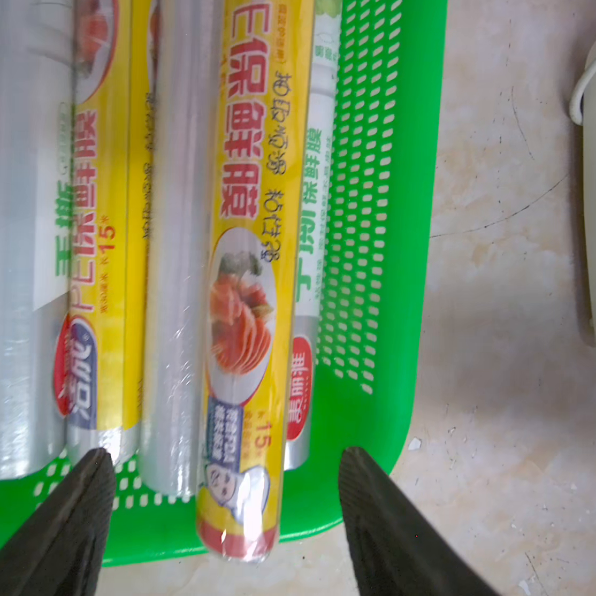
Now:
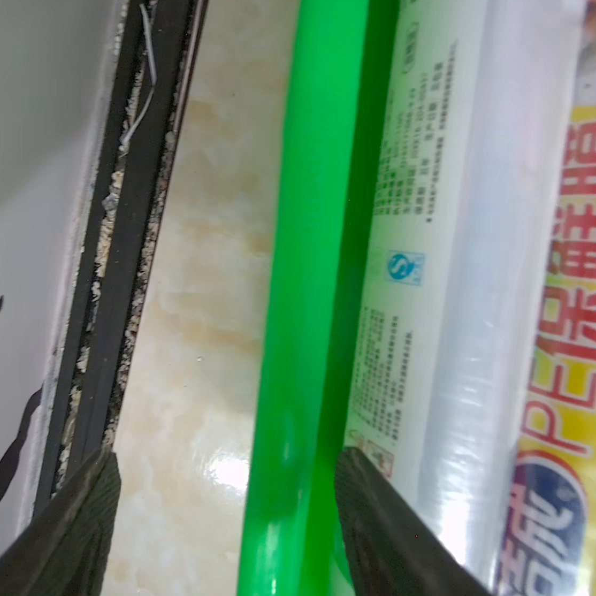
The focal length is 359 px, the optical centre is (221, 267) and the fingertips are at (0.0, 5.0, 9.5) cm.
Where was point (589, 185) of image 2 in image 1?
[80, 151]
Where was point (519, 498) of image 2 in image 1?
[71, 347]
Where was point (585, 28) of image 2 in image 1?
[73, 56]
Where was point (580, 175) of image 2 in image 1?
[77, 145]
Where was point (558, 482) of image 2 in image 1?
[83, 330]
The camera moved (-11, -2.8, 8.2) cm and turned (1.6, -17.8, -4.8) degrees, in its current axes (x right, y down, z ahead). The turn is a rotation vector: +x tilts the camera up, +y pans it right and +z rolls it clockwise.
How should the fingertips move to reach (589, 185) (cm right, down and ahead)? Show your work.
In image 1: (80, 151)
Lens distortion: small
With the camera's turn undone = (80, 151) rotated by (-1.6, 17.8, 4.8) degrees = (208, 163)
Disparity in x = 208 - 589 = -381 px
Pixels from centre = 208 - 221 = -13 px
Depth = (focal length * move right - pixels from centre * move ahead) / disparity = (359 * (-11) - (-13) * 8.2) / (-381) = (-3949 - (-106.6)) / (-381) = -3842.4 / (-381) = 10.1 cm
Right of the camera = (x - centre x) * depth / focal length = (589 - 221) * 10.1 / 359 = 10.4 cm
Down from the camera = (y - centre y) * depth / focal length = (185 - 267) * 10.1 / 359 = -2.3 cm
From the fingertips = (right, down, depth) - fingertips = (10.4, -2.3, 10.1) - (0.0, 5.0, 9.5) = (10.4, -7.3, 0.6) cm
Between the fingers? no
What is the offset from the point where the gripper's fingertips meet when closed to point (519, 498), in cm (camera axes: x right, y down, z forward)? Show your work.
In image 1: (71, 347)
Lens distortion: small
With the camera's turn undone = (71, 347) rotated by (-1.6, 17.8, 4.8) degrees = (184, 344)
Disparity in x = 184 - 519 = -335 px
Pixels from centre = 184 - 221 = -37 px
Depth = (focal length * move right - pixels from centre * move ahead) / disparity = (359 * (-11) - (-37) * 8.2) / (-335) = (-3949 - (-303.4)) / (-335) = -3645.6 / (-335) = 10.9 cm
Right of the camera: about 9.1 cm
Down from the camera: about 6.6 cm
From the fingertips = (right, down, depth) - fingertips = (9.1, 6.6, 10.9) - (0.0, 5.0, 9.5) = (9.1, 1.6, 1.4) cm
Between the fingers? no
